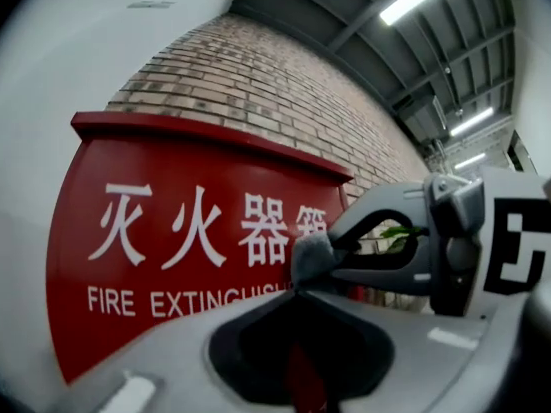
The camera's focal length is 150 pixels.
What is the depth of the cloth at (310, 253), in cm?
13.6
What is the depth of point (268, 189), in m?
0.151
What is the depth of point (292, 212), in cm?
15.9
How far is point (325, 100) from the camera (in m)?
0.747
